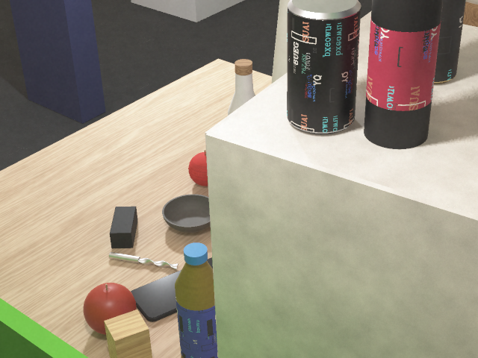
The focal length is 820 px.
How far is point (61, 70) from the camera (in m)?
3.143
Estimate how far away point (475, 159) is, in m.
0.735
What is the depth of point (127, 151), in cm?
160.4
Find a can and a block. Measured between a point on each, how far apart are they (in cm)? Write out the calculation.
Can: pixel (322, 64), depth: about 73.5 cm
Block: pixel (128, 336), depth: about 107.7 cm
Gap across the image: about 38.1 cm
Depth gap = 107.7 - 73.5 = 34.2 cm
Total distance = sqrt(gap across the image^2 + depth gap^2) = sqrt(38.1^2 + 34.2^2) = 51.2 cm
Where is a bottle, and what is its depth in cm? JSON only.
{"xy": [196, 304], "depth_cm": 104.4}
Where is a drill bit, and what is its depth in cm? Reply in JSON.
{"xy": [140, 260], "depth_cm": 130.4}
